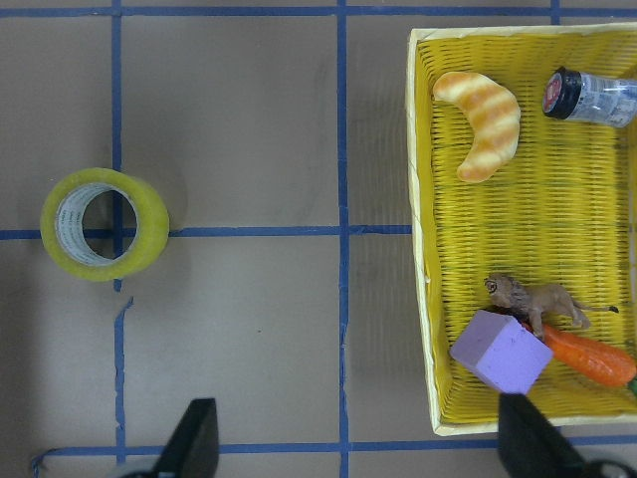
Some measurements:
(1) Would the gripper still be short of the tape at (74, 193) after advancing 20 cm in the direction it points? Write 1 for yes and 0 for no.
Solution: 1
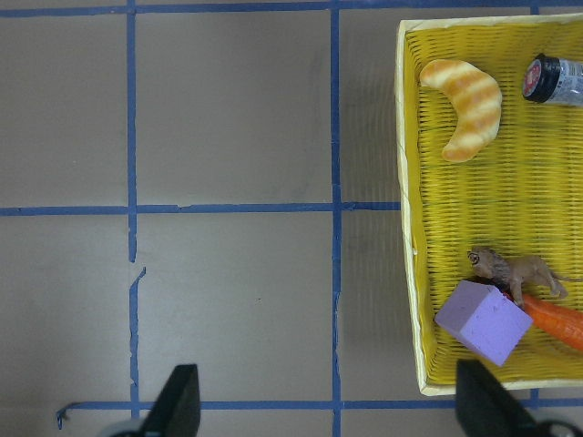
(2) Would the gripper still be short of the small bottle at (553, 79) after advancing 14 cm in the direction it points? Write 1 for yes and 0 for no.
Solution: 1
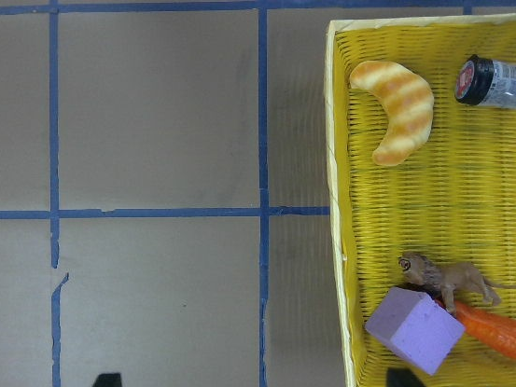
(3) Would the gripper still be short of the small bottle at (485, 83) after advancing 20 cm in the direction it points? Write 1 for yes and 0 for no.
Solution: 1
